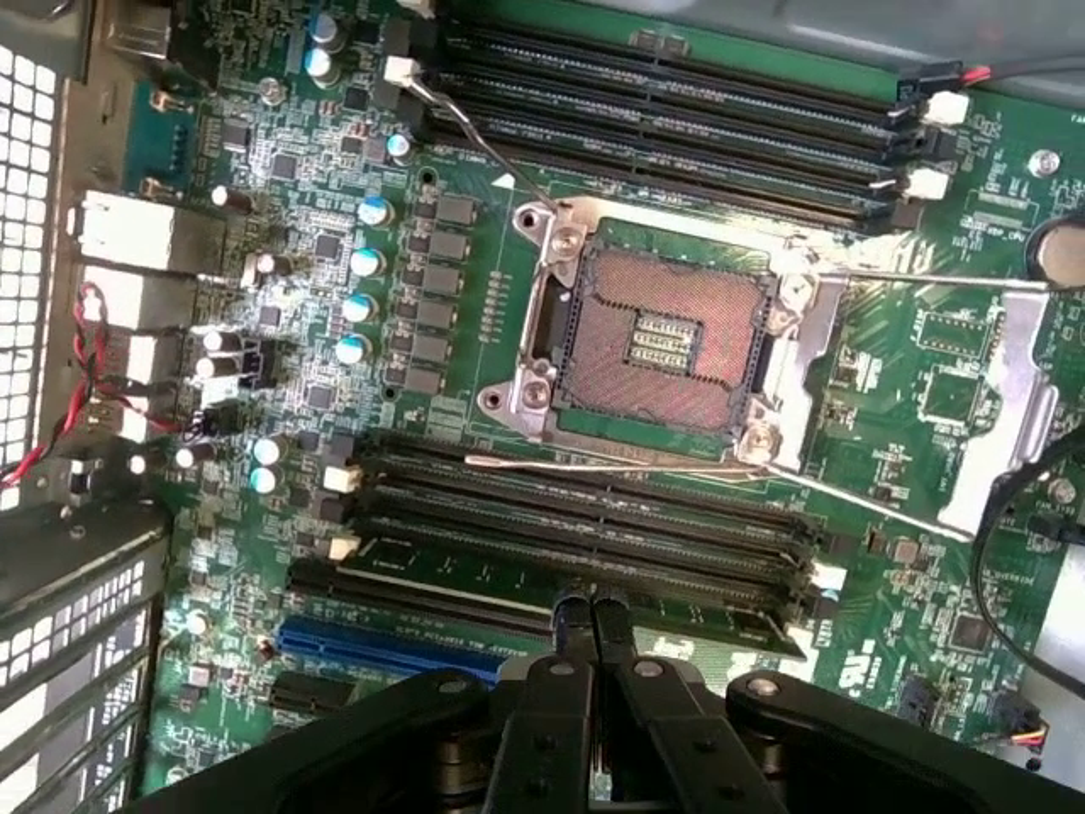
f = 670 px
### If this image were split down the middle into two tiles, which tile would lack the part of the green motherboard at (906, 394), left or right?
left

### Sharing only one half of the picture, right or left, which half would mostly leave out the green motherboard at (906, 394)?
left

